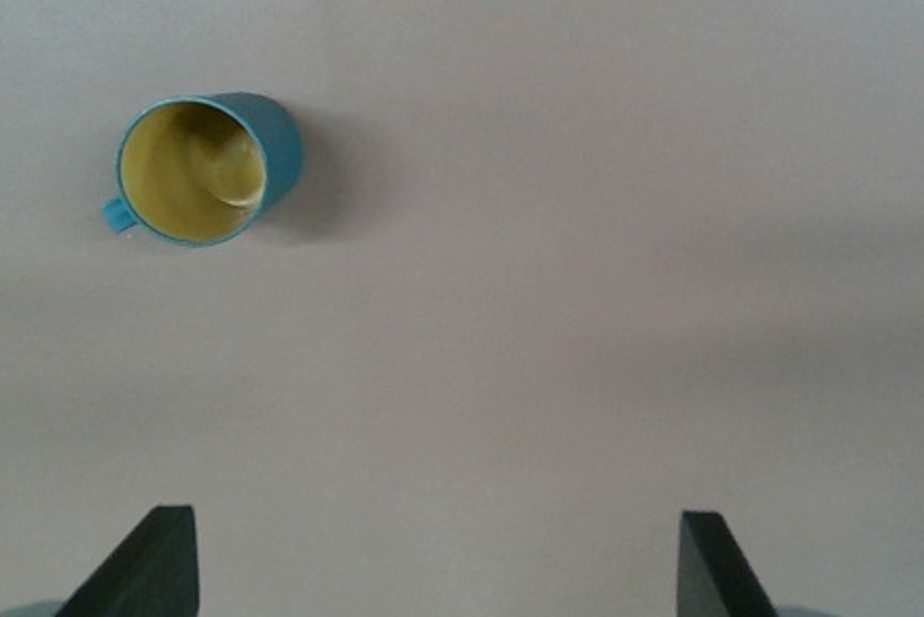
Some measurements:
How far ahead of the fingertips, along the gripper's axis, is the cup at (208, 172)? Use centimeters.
37.6
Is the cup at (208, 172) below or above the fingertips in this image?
above
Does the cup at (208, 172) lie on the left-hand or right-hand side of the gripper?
left
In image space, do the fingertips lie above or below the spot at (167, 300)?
below
